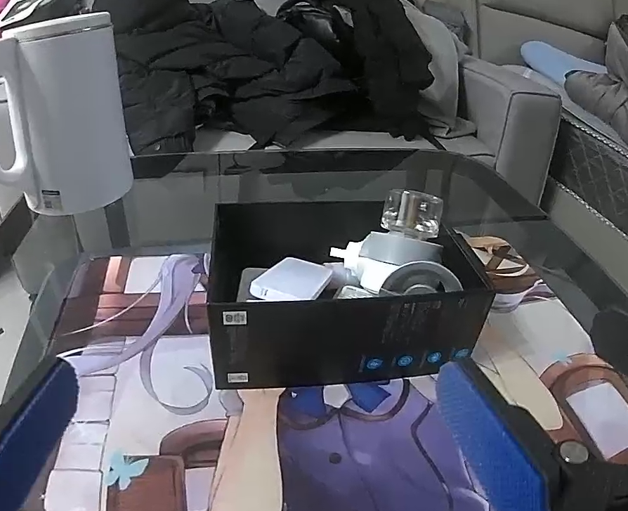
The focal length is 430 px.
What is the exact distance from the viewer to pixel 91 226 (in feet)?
1.357

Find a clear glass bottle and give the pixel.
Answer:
(413,211)

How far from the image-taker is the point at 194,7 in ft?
3.306

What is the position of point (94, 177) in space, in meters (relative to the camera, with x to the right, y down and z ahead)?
(-0.246, -0.087, 0.435)

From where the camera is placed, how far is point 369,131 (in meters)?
0.953

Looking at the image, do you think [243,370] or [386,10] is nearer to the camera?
[243,370]

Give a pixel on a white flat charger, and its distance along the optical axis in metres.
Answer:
(289, 278), 0.286 metres

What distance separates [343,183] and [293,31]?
554 mm

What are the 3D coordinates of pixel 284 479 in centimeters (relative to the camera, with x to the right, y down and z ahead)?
(-1.2, 12.1, 21.0)

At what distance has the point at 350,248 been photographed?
31.8 centimetres

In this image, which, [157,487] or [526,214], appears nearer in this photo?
[157,487]

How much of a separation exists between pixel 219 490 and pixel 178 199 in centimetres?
35.1

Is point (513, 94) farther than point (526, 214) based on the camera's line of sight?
Yes

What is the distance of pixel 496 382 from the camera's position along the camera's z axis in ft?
0.904

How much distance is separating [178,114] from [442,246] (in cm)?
66.0

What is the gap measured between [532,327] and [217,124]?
30.68 inches

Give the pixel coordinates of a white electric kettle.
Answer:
(50, 118)

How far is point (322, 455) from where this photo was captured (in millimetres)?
226

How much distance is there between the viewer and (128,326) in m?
0.294

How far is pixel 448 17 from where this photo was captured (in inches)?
48.93

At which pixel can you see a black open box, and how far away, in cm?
(348, 330), 24.3 cm
